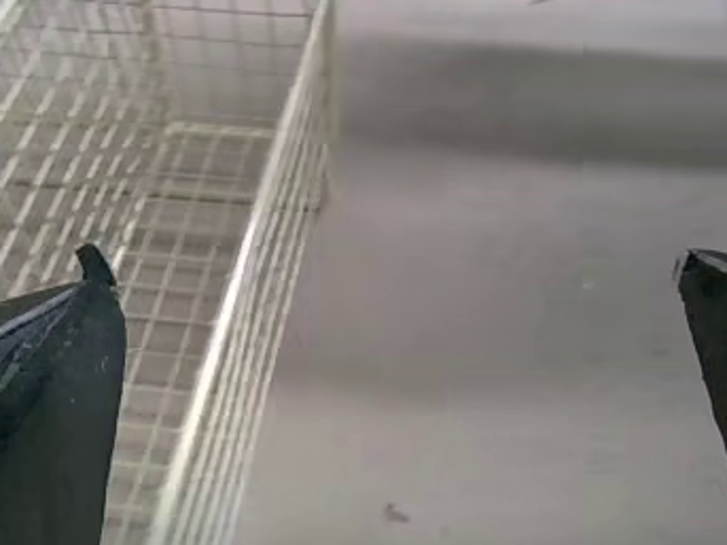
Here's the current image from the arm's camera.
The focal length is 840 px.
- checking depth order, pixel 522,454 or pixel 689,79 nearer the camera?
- pixel 522,454
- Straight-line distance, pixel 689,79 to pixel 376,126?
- about 14.7 centimetres
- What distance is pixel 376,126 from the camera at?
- about 36.8 centimetres
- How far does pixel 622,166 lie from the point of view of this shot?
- about 35.3 centimetres
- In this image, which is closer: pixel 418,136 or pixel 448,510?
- pixel 448,510
